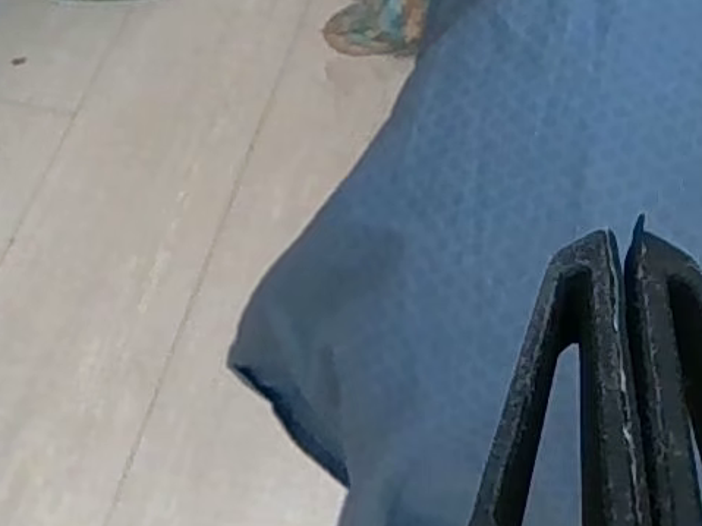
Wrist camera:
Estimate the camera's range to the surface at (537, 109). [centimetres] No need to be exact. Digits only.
33
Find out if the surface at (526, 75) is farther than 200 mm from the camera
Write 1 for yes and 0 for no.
1
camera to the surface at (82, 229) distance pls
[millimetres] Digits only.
841
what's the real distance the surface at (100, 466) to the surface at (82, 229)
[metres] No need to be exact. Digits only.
0.21
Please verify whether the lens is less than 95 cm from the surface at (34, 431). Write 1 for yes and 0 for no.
1
